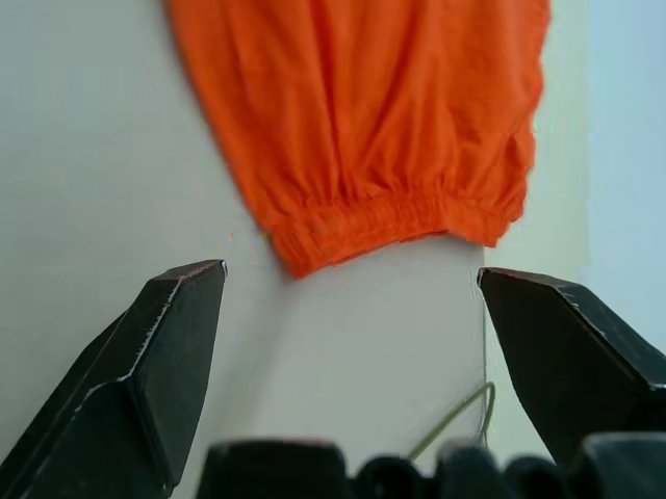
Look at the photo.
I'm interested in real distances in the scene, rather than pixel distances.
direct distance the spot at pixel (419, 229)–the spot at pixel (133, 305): 20 centimeters.
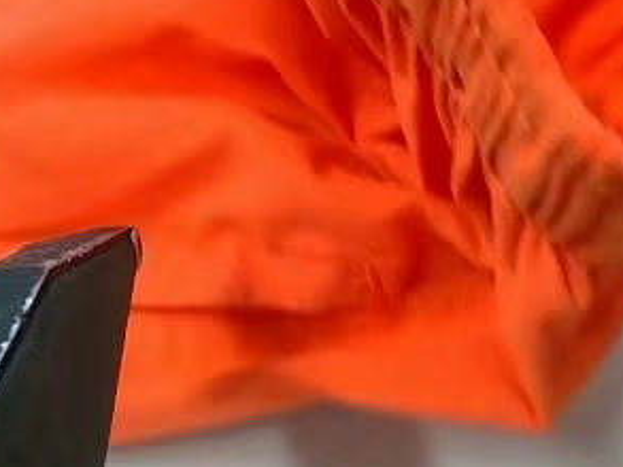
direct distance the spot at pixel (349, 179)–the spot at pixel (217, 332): 3 centimeters.
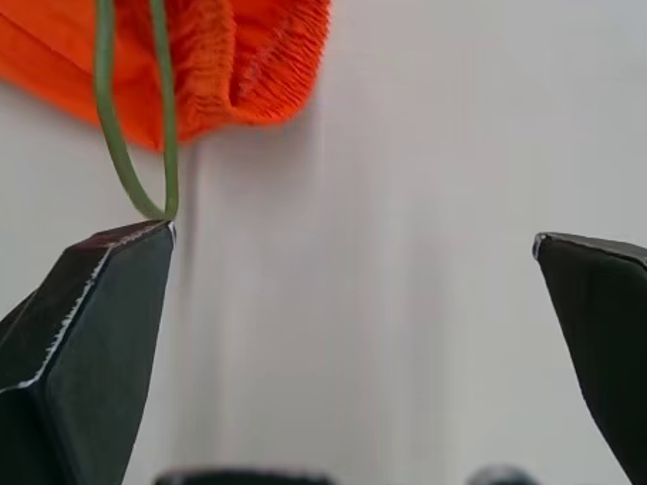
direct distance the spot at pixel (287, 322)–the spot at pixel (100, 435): 15 centimeters.
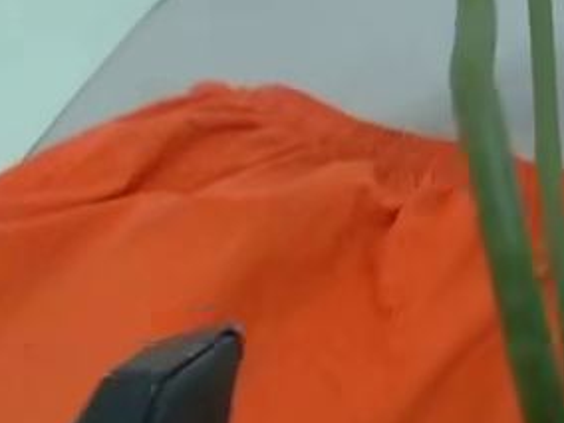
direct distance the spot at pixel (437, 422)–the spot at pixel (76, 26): 33 centimeters.
